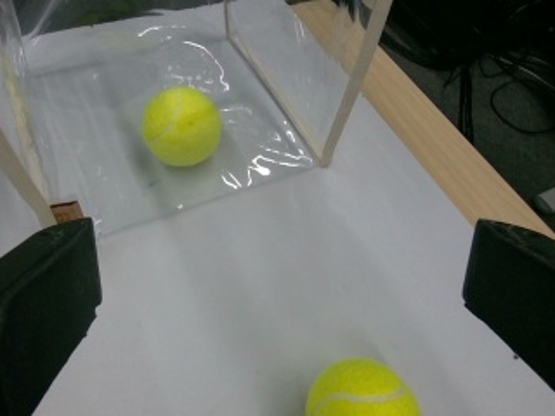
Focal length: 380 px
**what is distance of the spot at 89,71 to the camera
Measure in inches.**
roughly 14.8 in

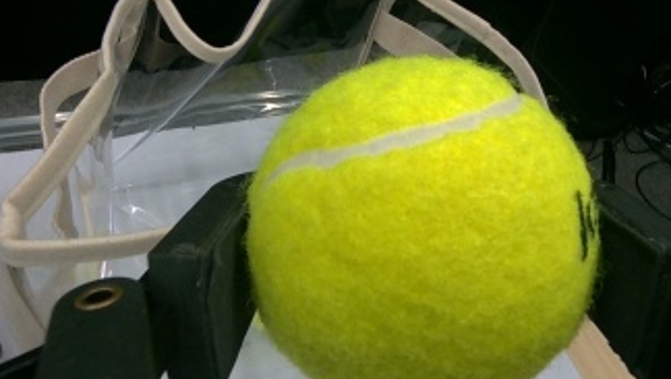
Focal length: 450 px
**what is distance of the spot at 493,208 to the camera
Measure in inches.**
roughly 2.5 in

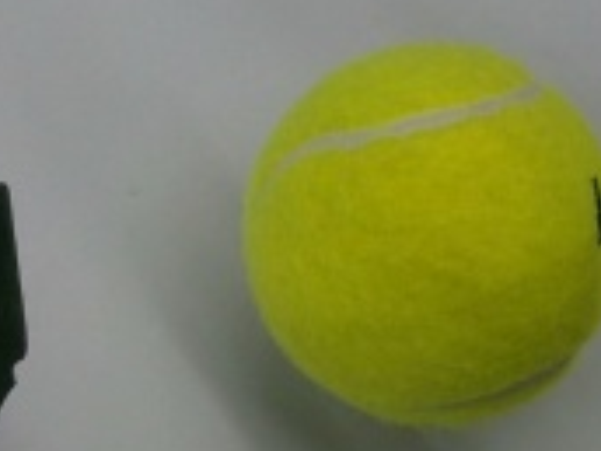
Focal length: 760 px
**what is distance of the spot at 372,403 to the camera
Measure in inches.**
roughly 4.8 in

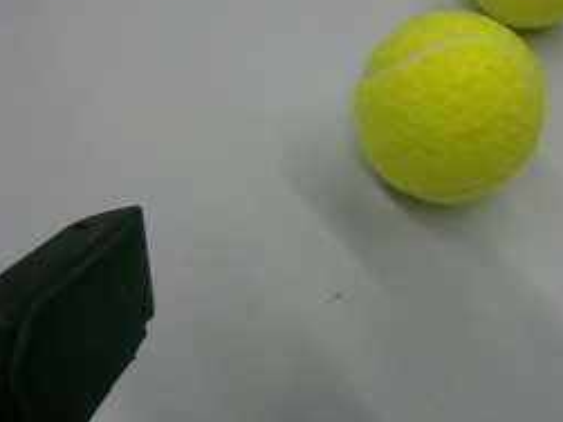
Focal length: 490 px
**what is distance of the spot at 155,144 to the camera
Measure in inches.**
roughly 7.8 in

